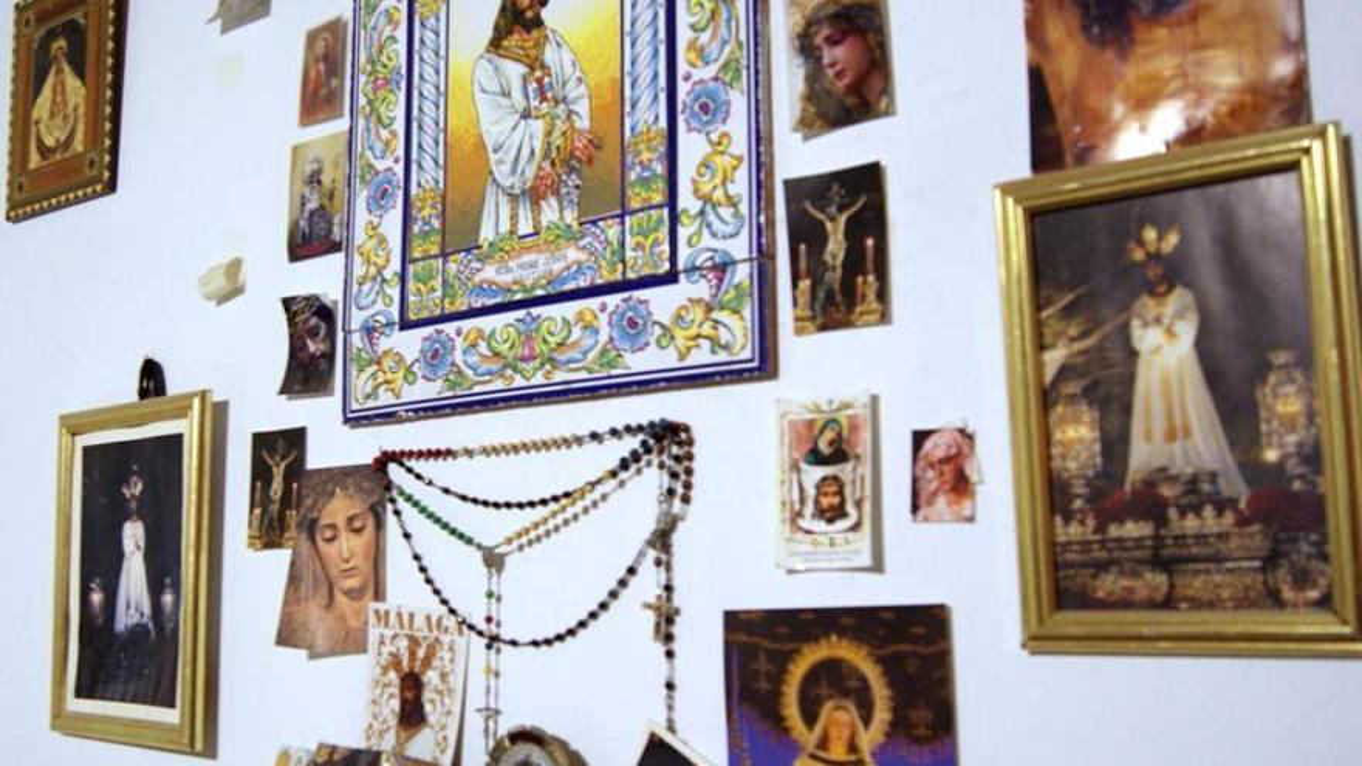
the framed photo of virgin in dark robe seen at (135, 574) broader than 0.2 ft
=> Yes
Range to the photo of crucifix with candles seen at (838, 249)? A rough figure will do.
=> 4 ft
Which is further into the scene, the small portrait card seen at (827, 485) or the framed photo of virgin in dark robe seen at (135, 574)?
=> The framed photo of virgin in dark robe
